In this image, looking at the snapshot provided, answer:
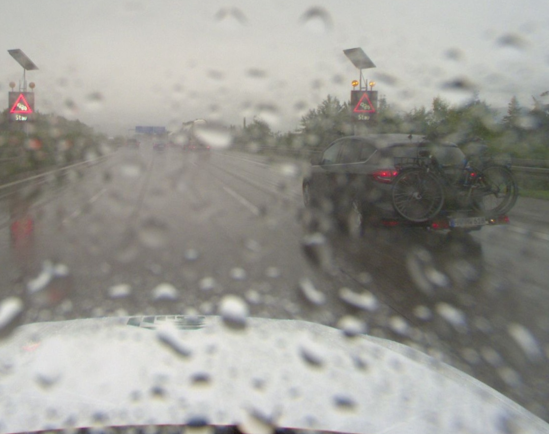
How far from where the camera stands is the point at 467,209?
6497 mm

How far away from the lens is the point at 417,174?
6.59 meters

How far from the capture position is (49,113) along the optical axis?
80.2ft

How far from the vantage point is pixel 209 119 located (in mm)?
51491

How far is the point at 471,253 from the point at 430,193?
80 cm

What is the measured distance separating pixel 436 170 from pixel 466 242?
35.5 inches

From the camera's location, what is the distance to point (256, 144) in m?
51.2

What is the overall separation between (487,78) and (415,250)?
223 cm

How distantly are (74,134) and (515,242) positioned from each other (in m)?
35.9

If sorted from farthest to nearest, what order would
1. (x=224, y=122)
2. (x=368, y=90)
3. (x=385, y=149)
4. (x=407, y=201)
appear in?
(x=224, y=122), (x=368, y=90), (x=407, y=201), (x=385, y=149)

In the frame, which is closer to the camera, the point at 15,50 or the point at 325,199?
the point at 325,199

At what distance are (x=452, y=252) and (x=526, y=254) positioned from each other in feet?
2.51

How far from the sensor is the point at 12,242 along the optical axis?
24576mm

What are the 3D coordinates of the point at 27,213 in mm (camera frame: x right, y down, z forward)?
(-13797, -12, 24741)

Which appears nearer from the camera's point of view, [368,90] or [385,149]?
[385,149]

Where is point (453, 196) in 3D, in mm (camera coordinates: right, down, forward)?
(2031, -304, 6403)

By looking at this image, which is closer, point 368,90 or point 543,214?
point 543,214

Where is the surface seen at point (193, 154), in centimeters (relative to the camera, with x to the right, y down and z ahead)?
(-901, -674, 5167)

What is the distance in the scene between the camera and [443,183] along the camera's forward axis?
6.39 metres

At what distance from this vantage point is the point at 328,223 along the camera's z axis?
8510 mm

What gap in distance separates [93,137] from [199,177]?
1258 cm

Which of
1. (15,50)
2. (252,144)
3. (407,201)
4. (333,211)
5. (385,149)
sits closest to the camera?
(385,149)

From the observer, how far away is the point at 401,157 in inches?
250
